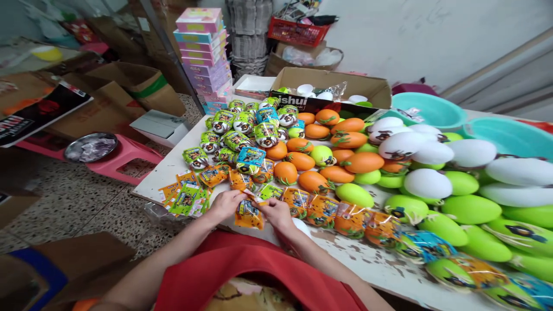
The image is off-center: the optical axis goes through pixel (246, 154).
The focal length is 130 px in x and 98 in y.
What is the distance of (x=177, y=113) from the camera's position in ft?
5.611

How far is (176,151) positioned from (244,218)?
1.760ft

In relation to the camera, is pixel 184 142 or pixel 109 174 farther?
pixel 109 174

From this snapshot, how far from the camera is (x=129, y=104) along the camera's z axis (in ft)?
3.870

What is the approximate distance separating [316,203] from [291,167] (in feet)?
0.574

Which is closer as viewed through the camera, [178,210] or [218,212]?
[218,212]

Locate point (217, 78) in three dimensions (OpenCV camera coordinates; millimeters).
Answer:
(-122, -420, 562)

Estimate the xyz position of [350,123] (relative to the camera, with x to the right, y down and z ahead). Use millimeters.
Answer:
(437, -166, 564)

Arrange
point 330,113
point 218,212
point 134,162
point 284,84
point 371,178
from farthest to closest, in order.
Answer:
point 134,162, point 284,84, point 330,113, point 371,178, point 218,212

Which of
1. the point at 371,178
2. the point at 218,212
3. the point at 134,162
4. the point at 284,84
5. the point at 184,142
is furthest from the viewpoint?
the point at 134,162

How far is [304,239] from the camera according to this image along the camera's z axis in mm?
280

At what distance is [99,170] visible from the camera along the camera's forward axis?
88.2cm

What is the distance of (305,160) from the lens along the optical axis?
1.743ft

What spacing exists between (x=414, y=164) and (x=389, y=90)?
48.1 centimetres

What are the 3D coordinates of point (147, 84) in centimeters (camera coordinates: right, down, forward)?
(-85.5, -79.1, 115.8)

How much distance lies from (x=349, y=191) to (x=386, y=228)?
153 millimetres

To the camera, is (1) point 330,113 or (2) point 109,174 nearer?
(1) point 330,113

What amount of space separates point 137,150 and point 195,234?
1.050m

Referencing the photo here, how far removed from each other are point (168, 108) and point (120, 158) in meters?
0.927

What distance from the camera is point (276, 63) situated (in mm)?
1316

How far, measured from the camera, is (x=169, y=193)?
1.823 ft

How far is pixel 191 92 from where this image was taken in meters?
0.629

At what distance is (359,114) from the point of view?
70.4 cm
